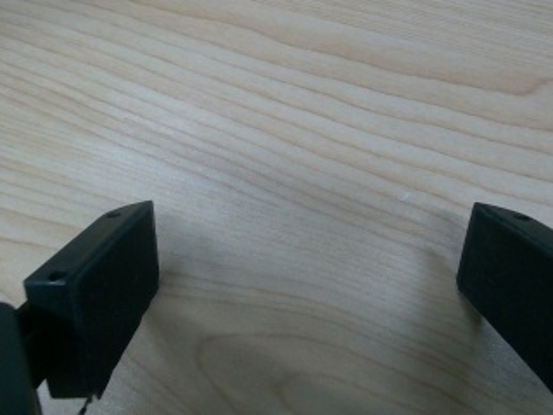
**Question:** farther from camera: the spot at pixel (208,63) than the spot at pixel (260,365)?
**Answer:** Yes.

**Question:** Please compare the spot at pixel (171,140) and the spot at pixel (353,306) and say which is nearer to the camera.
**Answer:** The spot at pixel (353,306).

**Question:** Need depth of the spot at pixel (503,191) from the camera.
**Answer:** 114 mm.

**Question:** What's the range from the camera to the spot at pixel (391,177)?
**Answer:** 116 mm.

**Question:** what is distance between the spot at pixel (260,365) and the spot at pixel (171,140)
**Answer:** 74 mm.

